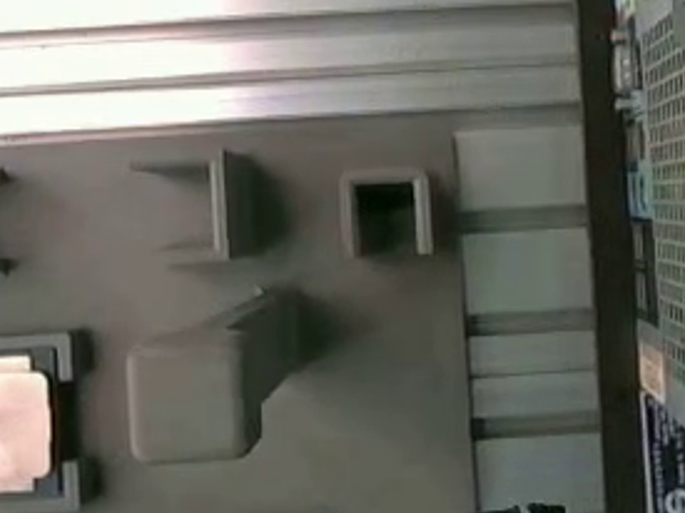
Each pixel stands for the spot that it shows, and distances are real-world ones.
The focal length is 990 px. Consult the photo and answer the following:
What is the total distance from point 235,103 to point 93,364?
0.369 ft

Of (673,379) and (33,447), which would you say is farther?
(33,447)

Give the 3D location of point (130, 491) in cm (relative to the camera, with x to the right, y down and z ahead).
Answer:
(-7.8, 8.8, 39.3)

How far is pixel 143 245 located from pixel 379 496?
0.131m

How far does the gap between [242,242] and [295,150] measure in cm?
4.2

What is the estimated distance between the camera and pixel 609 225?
357 mm

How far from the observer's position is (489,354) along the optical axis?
38.2 cm

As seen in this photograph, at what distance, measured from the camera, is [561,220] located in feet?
1.235

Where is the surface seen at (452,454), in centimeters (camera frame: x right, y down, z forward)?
(4.2, 7.5, 38.1)

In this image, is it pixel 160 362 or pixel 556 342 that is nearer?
pixel 160 362

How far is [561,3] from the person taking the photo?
1.219 ft

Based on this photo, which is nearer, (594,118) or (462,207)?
(594,118)

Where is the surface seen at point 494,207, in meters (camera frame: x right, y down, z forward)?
(0.059, -0.019, 0.379)

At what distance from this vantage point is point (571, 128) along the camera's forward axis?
0.374m

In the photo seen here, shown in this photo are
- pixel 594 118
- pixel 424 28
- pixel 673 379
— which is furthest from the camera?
pixel 424 28

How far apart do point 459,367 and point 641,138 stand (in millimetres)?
113

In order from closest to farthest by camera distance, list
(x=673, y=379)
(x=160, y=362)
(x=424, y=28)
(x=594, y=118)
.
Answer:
(x=160, y=362) → (x=673, y=379) → (x=594, y=118) → (x=424, y=28)

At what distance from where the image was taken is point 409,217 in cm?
36.5

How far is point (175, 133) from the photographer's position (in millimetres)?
390

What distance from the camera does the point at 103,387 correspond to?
39.1 cm

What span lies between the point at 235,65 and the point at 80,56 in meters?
0.060

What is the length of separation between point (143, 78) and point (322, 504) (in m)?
0.177

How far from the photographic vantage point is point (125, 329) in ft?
1.277
